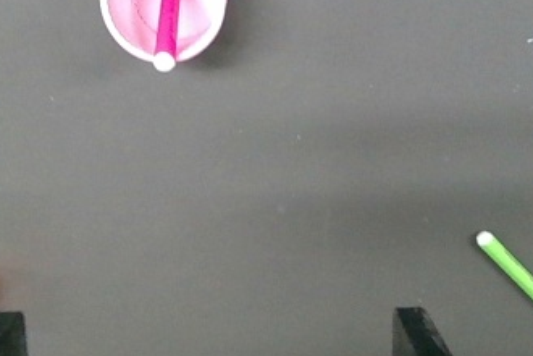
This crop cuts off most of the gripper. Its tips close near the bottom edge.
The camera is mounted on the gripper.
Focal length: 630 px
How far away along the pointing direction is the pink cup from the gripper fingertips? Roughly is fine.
387 millimeters
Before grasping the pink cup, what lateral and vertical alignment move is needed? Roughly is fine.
88 millimeters to the left, then 126 millimeters up
